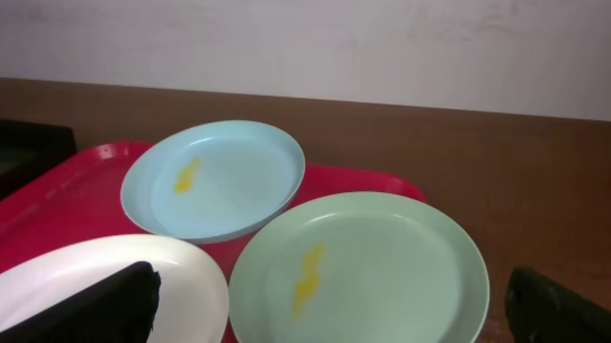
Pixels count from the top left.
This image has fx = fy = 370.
Distance between end-effector fingertips and the white plate at (46, 279)?
Answer:
about 29.4 cm
How far to the left or right of where the gripper is pointing is the blue plate at (212, 182)?
Answer:
left 13.0 cm
side-to-side offset of the mint green plate at (359, 279) from fingertips
Answer:
right 2.2 cm
